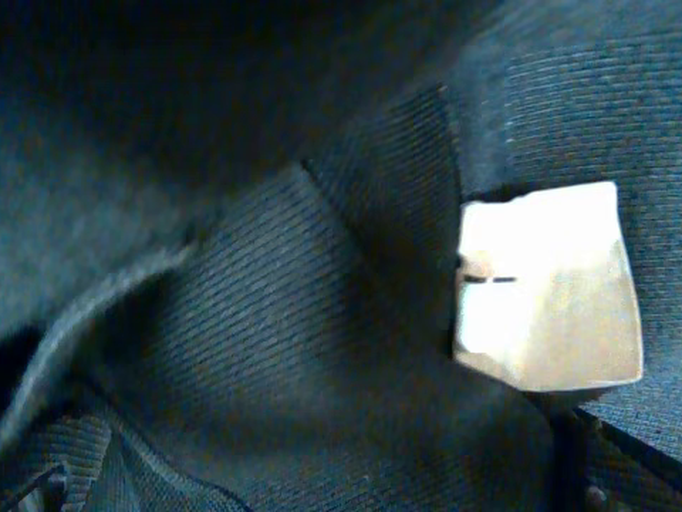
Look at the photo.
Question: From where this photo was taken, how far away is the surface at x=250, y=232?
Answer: 8.0 centimetres

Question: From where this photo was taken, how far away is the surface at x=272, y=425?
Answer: 9.1 centimetres

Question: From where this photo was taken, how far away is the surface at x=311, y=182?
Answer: 8.0 centimetres

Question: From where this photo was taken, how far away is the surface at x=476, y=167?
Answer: 8.4 centimetres

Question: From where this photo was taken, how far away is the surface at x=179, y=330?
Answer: 8.2 centimetres

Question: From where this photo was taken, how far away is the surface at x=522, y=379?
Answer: 9.2 centimetres

